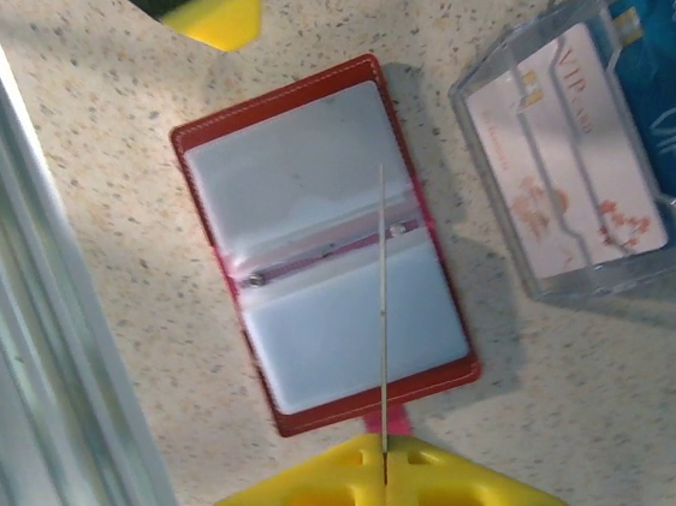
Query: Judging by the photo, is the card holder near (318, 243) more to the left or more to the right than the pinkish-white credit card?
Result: left
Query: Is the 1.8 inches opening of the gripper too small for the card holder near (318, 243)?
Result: yep
